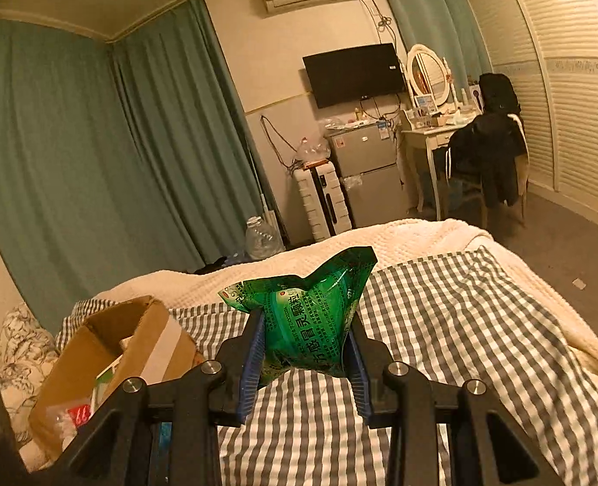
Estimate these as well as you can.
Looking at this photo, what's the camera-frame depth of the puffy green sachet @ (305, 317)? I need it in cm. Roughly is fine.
11

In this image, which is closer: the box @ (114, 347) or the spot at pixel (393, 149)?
box @ (114, 347)

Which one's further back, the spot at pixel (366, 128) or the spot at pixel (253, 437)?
spot at pixel (366, 128)

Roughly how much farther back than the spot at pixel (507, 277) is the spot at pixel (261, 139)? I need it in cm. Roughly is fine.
165

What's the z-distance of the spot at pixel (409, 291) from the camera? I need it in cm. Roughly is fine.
39

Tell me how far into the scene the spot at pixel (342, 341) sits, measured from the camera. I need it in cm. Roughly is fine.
10

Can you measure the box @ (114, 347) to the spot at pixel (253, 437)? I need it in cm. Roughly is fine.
33

